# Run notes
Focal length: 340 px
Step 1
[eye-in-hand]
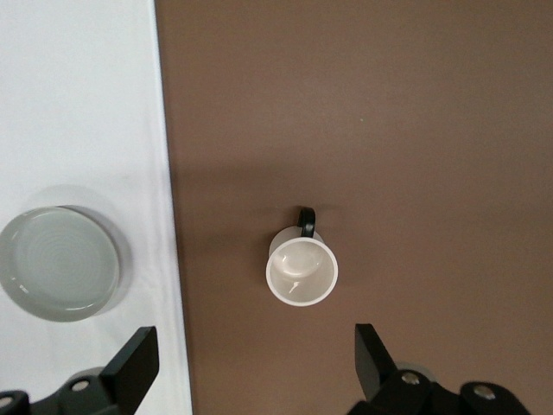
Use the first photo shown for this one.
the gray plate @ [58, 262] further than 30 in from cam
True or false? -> False.
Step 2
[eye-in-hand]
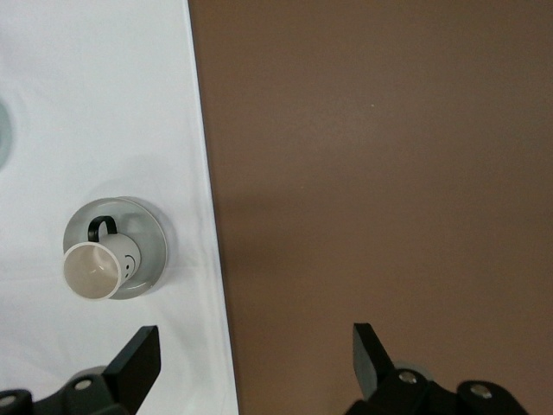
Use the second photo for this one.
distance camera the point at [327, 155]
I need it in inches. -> The camera is 22.0 in from the point at [327, 155].
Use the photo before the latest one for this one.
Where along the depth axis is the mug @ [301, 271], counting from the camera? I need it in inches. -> I'd say 20.6 in.
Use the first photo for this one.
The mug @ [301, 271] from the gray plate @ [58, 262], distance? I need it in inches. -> roughly 14.9 in
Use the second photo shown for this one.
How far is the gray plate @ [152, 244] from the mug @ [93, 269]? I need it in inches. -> Around 4.6 in.
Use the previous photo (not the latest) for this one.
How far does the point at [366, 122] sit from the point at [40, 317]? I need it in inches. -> Roughly 23.0 in.
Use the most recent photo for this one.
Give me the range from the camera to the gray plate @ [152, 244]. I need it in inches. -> Maybe 23.2 in.
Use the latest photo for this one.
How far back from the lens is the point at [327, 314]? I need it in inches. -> 23.8 in or so.
